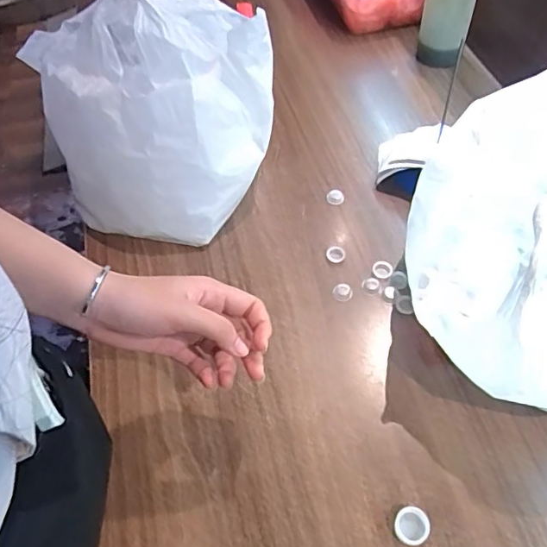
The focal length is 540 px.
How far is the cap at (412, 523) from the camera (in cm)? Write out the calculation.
Edges: (412, 505), (412, 546)
Real size ≈ 3.3 cm
Size in pixels = 546 - 505 = 41 px
Distance from the camera = focal length · real size / size in pixels = 540 · 3.3 / 41 = 43.5 cm
